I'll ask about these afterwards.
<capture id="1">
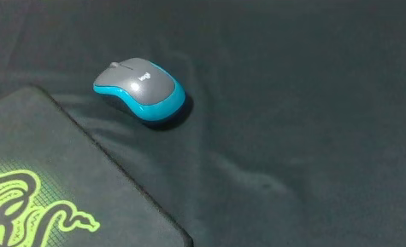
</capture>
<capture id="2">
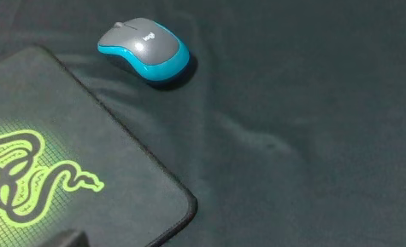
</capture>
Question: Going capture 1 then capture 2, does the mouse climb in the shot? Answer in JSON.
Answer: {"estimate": "yes"}

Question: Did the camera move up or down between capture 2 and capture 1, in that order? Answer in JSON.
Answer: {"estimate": "up"}

